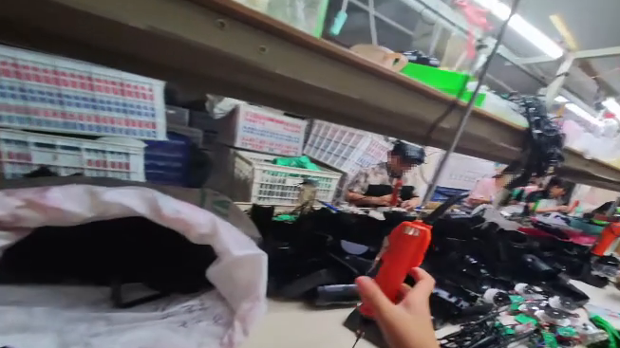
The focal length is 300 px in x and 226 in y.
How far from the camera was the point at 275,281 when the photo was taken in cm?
56.6

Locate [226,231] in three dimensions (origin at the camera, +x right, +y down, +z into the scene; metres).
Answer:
(-0.118, 0.111, 0.441)

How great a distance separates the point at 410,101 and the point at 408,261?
11.26 inches

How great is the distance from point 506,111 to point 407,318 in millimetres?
651

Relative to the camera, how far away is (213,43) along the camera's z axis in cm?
34.9

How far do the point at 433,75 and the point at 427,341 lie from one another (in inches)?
19.24

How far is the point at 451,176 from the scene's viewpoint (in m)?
2.87

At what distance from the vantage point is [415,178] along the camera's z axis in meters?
1.85

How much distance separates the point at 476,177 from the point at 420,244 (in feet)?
10.99

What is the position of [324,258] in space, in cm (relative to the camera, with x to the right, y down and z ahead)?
(3.0, 25.1, 64.5)

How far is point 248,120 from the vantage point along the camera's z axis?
265.4cm

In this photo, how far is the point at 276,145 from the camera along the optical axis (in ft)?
9.32

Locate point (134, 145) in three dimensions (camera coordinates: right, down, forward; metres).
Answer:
(-0.817, -0.148, 1.674)

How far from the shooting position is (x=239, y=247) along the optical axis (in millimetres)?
440

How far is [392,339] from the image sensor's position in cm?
23.5

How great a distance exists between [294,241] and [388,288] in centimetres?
45.9

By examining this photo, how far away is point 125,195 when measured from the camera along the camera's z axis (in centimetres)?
40.1

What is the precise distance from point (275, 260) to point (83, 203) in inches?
14.80
